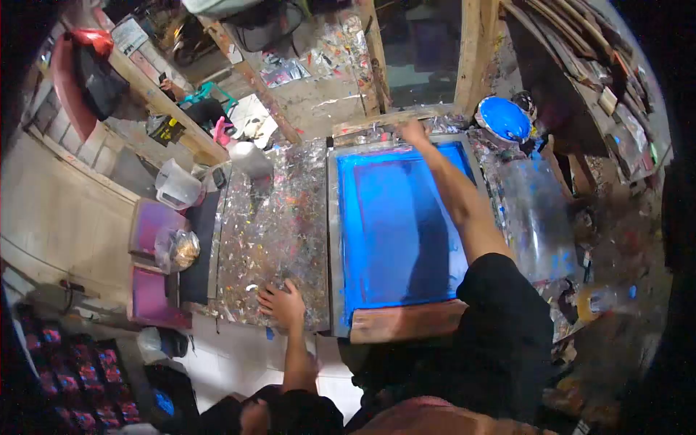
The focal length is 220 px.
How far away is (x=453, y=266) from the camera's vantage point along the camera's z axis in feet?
1.655

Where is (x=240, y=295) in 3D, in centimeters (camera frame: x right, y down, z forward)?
(-31.5, 24.9, 62.1)

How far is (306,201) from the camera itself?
677 millimetres

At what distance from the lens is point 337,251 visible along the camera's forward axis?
1.889 feet

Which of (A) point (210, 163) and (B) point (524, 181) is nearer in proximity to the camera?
(B) point (524, 181)

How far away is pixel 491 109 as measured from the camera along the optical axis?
1.838 ft

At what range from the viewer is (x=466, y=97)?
2.190 ft

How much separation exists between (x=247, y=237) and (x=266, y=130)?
4.355 ft

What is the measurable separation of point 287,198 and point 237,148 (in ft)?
0.755

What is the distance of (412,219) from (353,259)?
7.43 inches

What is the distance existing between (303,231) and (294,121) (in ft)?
1.317

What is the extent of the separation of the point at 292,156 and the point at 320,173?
0.140 m

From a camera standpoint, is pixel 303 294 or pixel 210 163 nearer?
pixel 303 294

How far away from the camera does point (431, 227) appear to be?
0.547m

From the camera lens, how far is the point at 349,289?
1.788ft

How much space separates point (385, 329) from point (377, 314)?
2.00 inches

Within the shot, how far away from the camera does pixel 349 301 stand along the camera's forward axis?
1.753 feet

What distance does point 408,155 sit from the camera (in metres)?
0.614

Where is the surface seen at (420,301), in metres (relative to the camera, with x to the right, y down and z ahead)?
(0.196, 0.210, 0.493)

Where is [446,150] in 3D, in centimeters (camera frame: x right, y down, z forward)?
(31.3, -19.4, 58.3)
